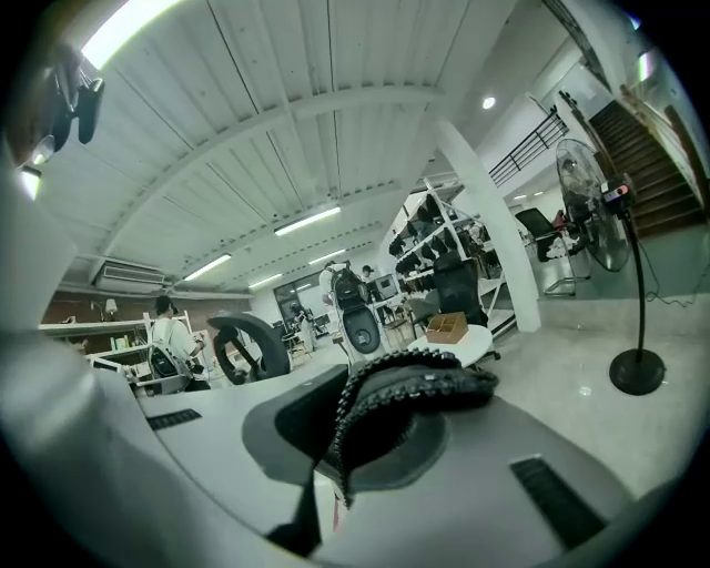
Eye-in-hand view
The depth of point x=483, y=160 is 4.7 m.
The depth of point x=241, y=172 is 1.6 m.
The depth of point x=267, y=199 is 2.3 m.
The depth of point x=270, y=176 is 1.9 m.
The depth of point x=426, y=306 is 1.8 m.
